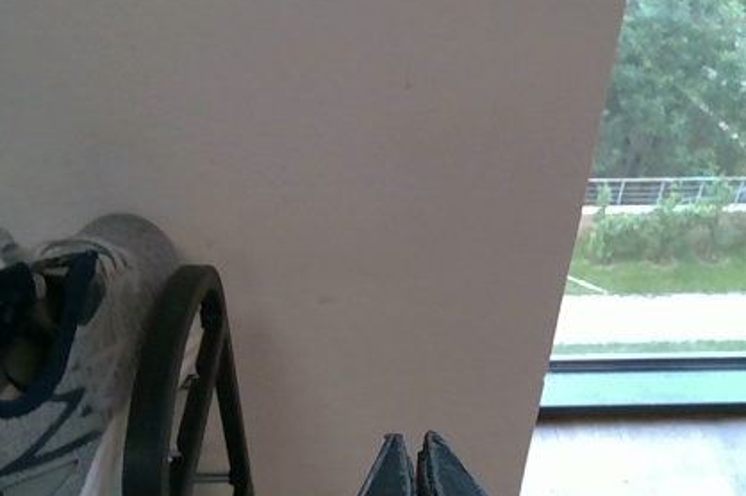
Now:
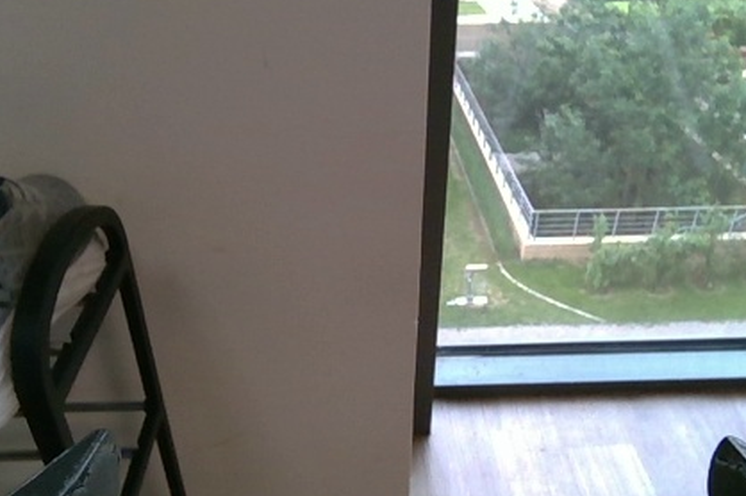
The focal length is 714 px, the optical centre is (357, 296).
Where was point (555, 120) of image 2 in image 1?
hidden
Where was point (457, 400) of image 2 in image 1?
hidden
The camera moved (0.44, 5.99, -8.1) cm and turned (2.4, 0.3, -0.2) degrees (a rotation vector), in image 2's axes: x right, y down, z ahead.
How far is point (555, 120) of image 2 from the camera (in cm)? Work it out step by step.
In image 1: hidden, so can't triangulate
Depth: about 92.0 cm
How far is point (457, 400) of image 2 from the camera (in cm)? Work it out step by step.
In image 1: hidden, so can't triangulate
Depth: about 114.3 cm
